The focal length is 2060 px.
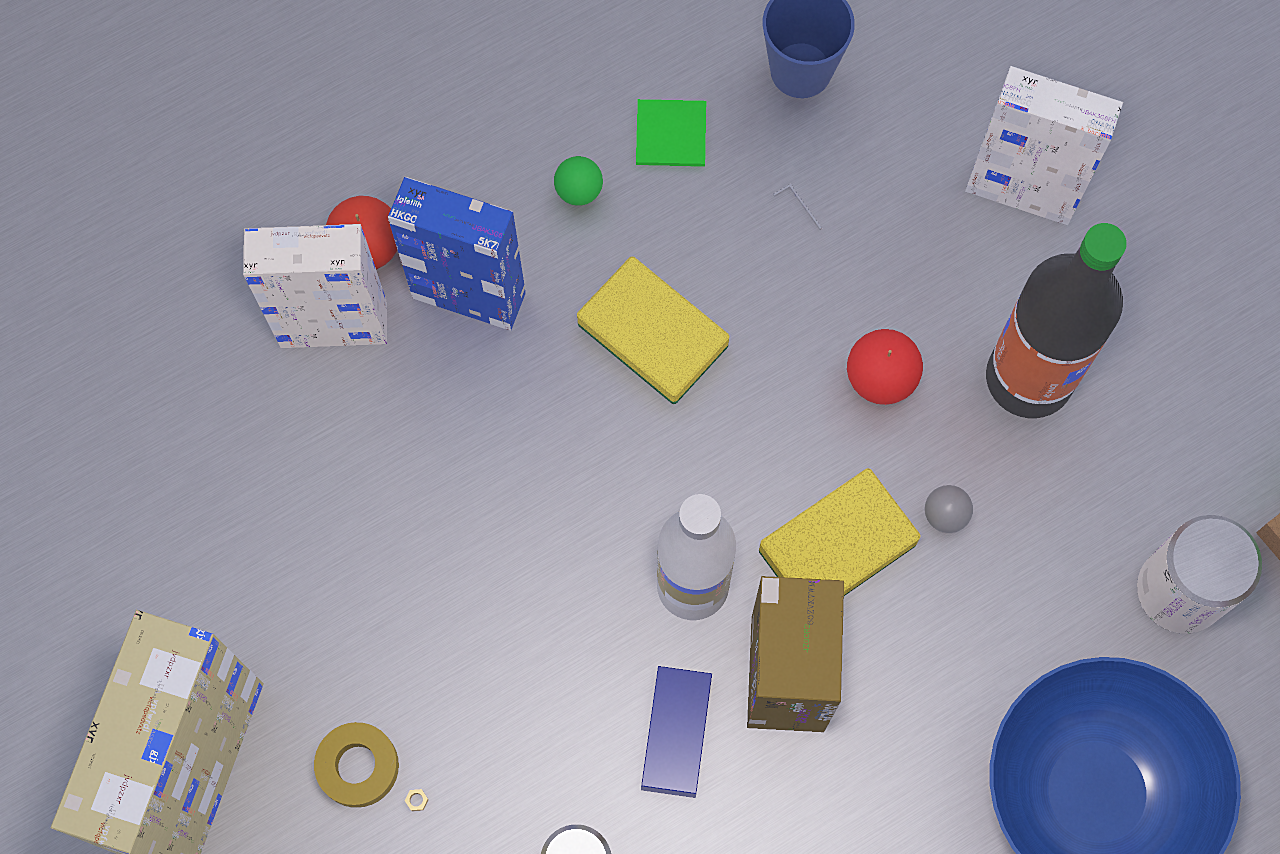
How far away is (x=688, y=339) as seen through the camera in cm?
174.3

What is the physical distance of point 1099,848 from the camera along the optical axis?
163.8 centimetres

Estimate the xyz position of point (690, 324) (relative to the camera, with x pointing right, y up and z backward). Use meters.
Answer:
(0.043, 0.087, -1.747)

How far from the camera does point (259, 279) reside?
1.614 metres

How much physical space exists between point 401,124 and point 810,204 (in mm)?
370

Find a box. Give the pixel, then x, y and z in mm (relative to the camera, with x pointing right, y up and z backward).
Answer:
(316, 285), at (-256, 112, -1631)

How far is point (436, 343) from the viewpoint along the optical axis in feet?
5.807

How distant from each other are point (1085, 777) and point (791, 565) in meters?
0.290

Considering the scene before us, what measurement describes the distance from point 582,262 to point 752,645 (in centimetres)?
37.6

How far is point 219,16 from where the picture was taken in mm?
1863

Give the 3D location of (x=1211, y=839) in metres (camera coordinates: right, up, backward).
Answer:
(0.444, -0.320, -1.599)

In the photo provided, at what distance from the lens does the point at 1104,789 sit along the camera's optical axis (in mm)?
1653

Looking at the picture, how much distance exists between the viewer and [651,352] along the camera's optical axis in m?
1.740

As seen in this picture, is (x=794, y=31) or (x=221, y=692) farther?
(x=794, y=31)

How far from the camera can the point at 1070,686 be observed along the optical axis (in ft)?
5.395

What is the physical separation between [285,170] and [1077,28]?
721 mm

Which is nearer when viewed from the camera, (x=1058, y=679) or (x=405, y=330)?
(x=1058, y=679)

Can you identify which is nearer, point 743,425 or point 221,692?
point 221,692
